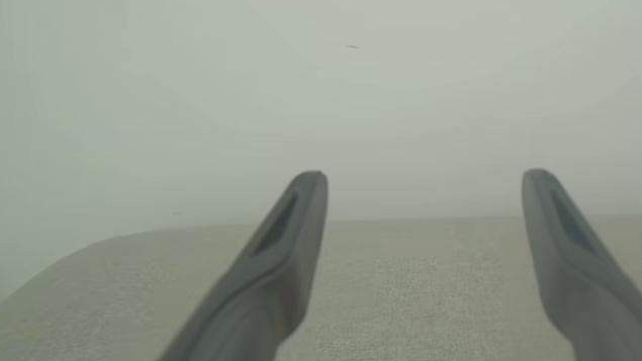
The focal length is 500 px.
| camera-to-point <30, 332> distance | 44 cm |
| nearer of point <491, 300> and point <203, 324> | point <203, 324> |
| sensor-to-point <378, 308> distance | 38 cm |
| camera depth of point <244, 350> | 8 cm |
| depth to point <101, 311> | 45 cm |
| point <430, 0> depth estimate | 57 cm |
| real distance point <203, 324> to point <101, 311> | 41 cm |
